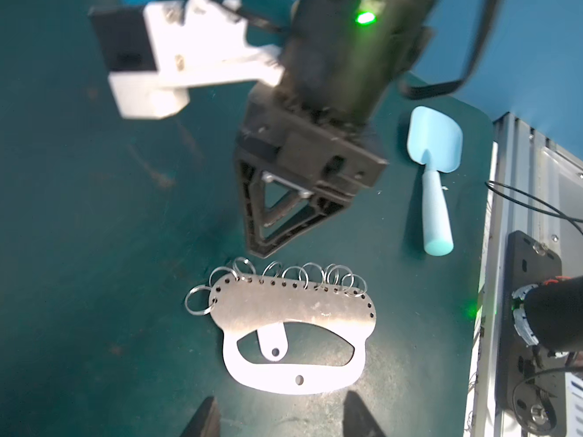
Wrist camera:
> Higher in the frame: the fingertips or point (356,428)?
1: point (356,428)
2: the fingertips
2: the fingertips
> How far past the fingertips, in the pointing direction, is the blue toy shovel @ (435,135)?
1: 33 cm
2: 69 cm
1: 33 cm
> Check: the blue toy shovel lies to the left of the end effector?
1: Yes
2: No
2: No
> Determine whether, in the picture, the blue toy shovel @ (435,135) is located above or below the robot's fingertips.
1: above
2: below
1: above
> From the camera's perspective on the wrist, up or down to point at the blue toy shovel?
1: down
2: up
2: up
